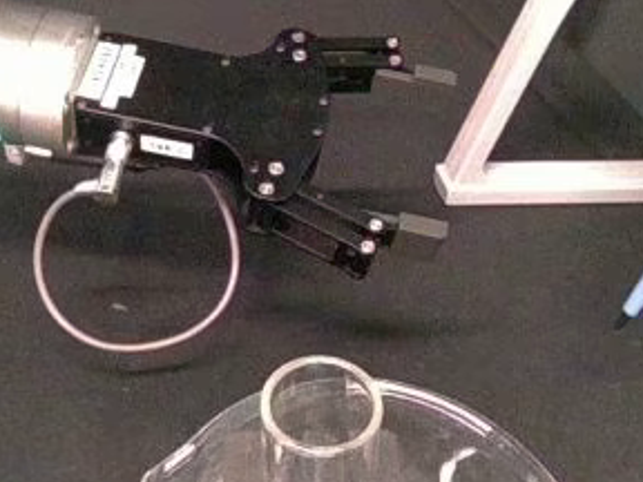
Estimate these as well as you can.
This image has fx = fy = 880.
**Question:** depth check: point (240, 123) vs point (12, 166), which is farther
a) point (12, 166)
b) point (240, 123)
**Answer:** a

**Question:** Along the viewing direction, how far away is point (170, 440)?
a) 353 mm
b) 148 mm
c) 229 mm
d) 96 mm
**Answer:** a

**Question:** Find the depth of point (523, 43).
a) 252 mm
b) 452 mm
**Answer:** b

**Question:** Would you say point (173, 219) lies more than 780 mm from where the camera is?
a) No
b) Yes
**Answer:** a

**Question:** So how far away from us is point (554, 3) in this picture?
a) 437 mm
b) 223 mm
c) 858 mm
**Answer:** a

